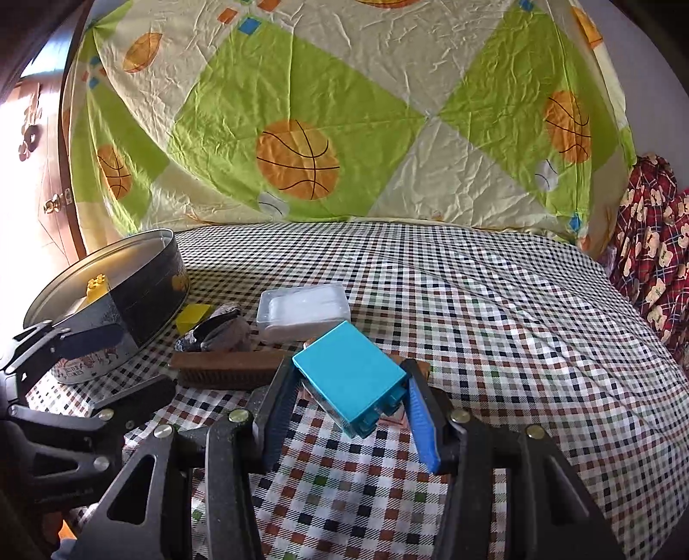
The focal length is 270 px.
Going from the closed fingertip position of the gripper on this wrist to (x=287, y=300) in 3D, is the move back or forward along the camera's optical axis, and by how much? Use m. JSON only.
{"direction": "forward", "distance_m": 0.103}

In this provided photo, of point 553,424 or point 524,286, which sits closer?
point 553,424

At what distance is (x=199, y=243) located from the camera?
450 mm

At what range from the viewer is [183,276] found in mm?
274

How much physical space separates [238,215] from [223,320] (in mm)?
406

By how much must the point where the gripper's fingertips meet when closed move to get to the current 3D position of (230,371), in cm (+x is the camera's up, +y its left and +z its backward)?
(-1.4, 8.0, -3.2)

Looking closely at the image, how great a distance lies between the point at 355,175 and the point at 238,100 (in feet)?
0.894

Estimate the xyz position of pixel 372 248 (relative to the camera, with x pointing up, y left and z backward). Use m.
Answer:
(0.072, -0.037, -0.391)

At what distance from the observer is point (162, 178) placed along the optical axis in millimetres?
457

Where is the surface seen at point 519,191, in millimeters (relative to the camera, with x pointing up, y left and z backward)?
(201, -331, -400)

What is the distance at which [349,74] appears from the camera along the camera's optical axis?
1.082 ft

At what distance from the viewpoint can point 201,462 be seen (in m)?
0.060

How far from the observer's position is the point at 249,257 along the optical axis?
37.6 cm

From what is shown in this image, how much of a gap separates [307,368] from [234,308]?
13.1 cm

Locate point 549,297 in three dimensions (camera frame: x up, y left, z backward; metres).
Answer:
(-0.001, -0.257, -0.265)

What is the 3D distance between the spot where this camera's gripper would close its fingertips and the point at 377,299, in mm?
150

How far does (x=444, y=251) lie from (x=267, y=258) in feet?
0.866

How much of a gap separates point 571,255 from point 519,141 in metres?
0.231

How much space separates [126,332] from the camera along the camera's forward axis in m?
0.180

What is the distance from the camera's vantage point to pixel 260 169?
43.7 cm

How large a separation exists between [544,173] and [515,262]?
0.229 metres

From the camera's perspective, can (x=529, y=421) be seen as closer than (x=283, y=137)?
Yes

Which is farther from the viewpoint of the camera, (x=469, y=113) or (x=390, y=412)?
(x=469, y=113)

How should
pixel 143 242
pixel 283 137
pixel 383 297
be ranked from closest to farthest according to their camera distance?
pixel 383 297, pixel 143 242, pixel 283 137

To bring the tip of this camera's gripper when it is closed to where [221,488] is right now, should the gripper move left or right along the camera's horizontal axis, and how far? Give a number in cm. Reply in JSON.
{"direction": "left", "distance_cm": 3.0}

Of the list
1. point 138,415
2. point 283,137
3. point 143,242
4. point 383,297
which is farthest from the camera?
point 283,137

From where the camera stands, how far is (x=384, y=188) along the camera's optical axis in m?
0.445
